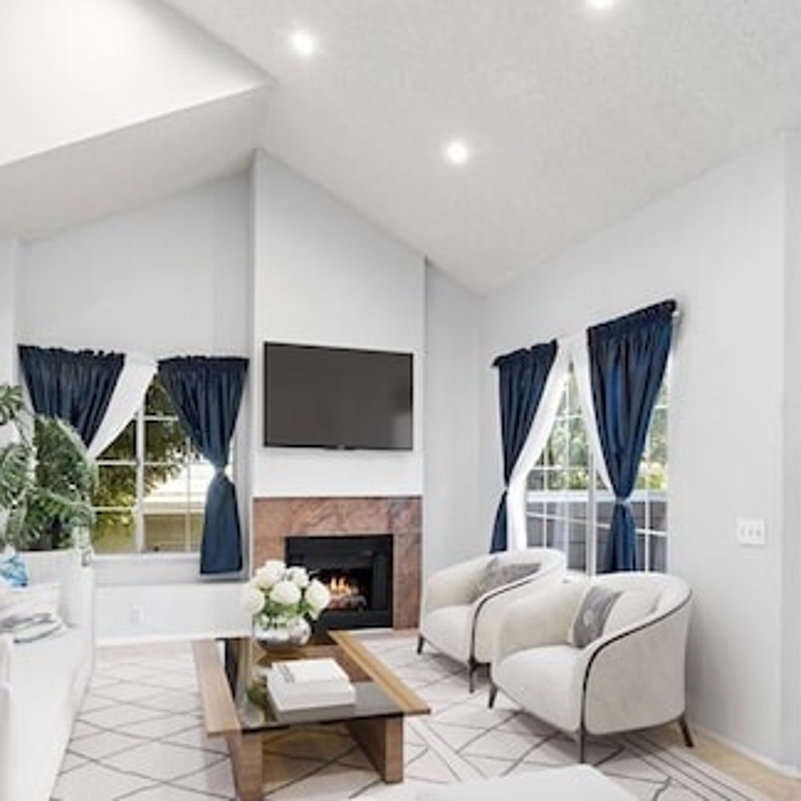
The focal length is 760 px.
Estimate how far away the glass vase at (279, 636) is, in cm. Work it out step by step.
Edges: (254, 637), (312, 631)
Actual size ≈ 28.6 cm
Size in pixels = √((312 - 254)² + (637 - 631)²) = 58 px
Distance = focal length · actual size / size in pixels = 760 · 28.6 / 58 = 374.8 cm
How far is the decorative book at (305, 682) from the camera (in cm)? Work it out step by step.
Edges: (266, 689), (350, 680)
Actual size ≈ 34.7 cm
Size in pixels = √((350 - 266)² + (689 - 680)²) = 84 px
Distance = focal length · actual size / size in pixels = 760 · 34.7 / 84 = 314.0 cm
